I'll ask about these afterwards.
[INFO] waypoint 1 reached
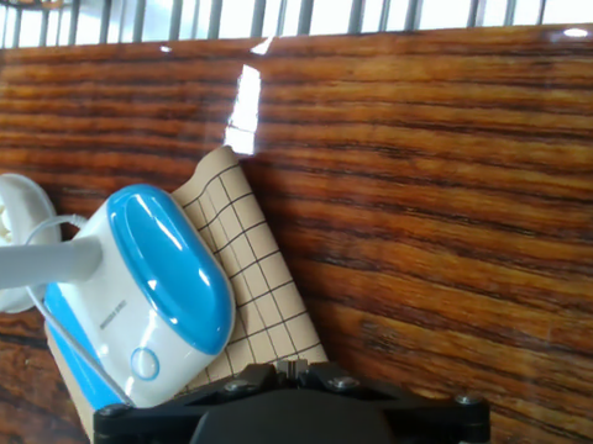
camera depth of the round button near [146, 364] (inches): 16.6
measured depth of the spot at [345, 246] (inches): 15.1
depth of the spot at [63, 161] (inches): 20.3
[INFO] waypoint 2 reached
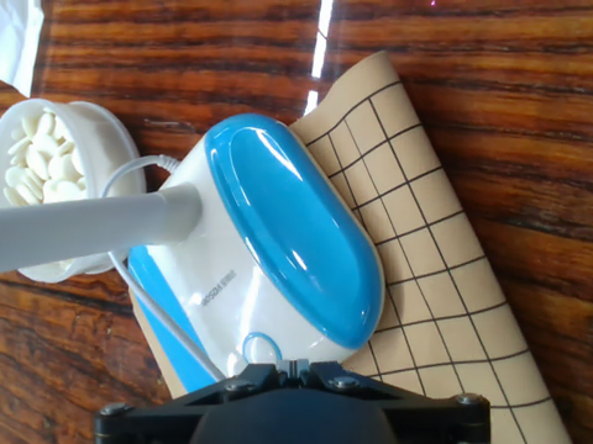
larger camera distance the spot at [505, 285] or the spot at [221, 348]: spot at [221, 348]
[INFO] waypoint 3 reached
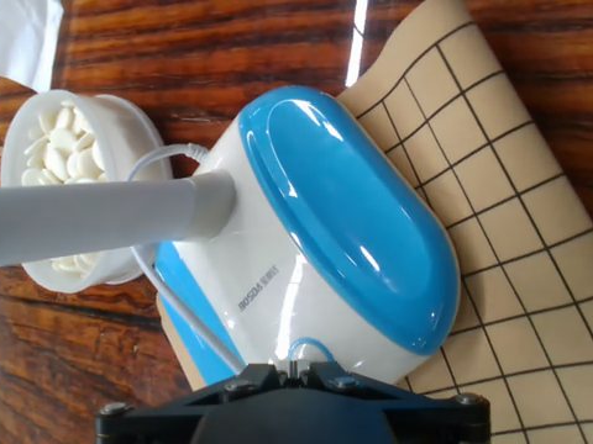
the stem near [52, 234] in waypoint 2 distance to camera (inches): 10.4
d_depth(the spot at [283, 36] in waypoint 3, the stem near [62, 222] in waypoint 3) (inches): 3.3
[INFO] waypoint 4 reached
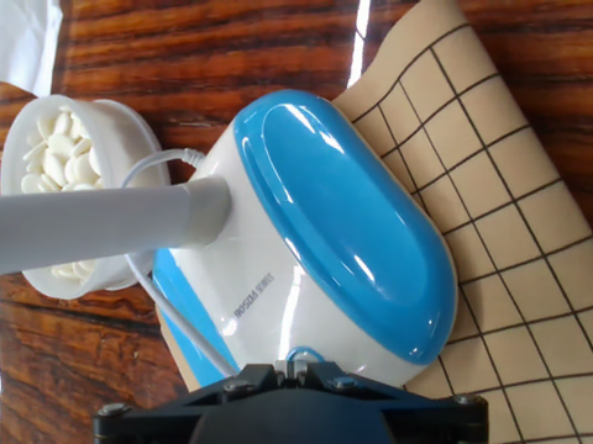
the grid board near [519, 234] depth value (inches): 8.3
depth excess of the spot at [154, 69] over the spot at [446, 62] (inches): 6.0
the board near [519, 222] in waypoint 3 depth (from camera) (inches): 8.6
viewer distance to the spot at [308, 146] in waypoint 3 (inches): 10.5
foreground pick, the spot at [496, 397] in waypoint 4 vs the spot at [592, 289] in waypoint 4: spot at [592, 289] in waypoint 4
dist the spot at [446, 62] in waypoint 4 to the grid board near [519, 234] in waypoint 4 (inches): 2.8
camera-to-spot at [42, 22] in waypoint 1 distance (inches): 20.9
